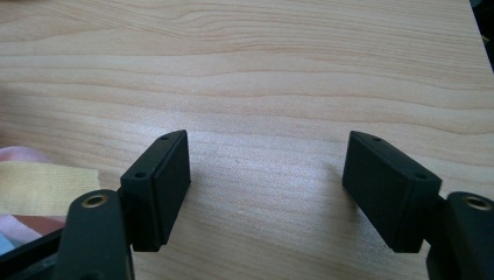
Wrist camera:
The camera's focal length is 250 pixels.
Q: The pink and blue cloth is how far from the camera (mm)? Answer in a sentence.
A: I'd estimate 79mm.
